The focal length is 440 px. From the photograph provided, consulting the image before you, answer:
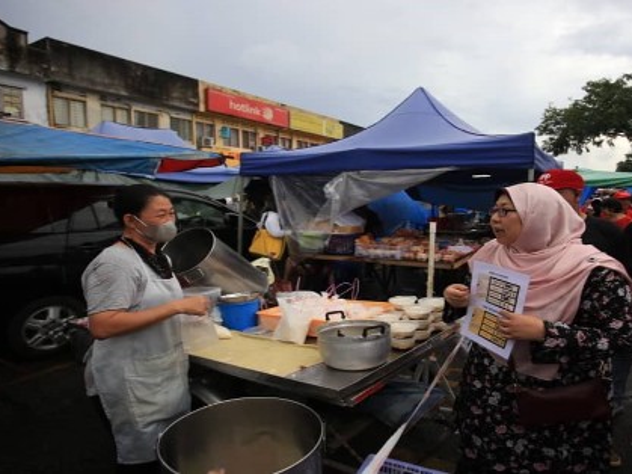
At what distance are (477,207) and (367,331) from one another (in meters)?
6.91

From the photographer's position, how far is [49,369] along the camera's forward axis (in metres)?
4.77

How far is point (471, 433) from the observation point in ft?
5.85

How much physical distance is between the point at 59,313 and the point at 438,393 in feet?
14.3

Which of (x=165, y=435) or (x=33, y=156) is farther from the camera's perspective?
(x=33, y=156)

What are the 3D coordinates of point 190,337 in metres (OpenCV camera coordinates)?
(-0.70, 0.56, 2.51)

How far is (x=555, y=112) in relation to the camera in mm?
24282

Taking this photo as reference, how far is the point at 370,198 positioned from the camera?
541 cm

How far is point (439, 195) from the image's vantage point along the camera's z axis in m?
8.57

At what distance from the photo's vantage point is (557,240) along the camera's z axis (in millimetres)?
1621

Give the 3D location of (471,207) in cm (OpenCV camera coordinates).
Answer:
(307, -58, 839)

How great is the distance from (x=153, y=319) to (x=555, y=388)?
1.62 metres

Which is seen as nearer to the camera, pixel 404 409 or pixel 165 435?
pixel 165 435

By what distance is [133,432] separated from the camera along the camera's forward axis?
201 cm

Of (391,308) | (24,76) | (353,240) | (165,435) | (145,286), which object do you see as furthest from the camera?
(24,76)

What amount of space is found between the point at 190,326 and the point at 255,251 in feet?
13.5

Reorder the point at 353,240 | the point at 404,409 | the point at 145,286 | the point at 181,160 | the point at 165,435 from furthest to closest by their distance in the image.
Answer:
the point at 353,240
the point at 181,160
the point at 404,409
the point at 145,286
the point at 165,435

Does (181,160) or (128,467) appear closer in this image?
(128,467)

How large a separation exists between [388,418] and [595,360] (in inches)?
48.3

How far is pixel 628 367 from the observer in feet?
10.4

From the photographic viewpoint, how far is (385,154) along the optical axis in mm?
4743

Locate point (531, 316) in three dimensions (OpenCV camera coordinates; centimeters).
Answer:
(78, 29, 153)

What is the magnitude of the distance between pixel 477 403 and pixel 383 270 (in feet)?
17.6
